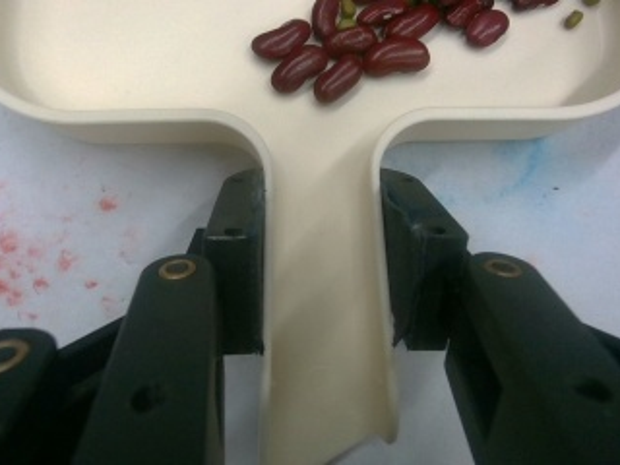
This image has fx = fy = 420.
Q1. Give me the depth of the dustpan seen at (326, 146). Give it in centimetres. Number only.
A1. 10.5

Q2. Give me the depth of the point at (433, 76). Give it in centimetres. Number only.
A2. 11.0

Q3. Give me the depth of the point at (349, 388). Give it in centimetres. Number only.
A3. 9.7

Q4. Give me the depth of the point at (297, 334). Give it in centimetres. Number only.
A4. 9.9

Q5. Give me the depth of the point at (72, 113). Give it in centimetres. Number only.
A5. 8.5

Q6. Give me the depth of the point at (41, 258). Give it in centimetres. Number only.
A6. 10.7

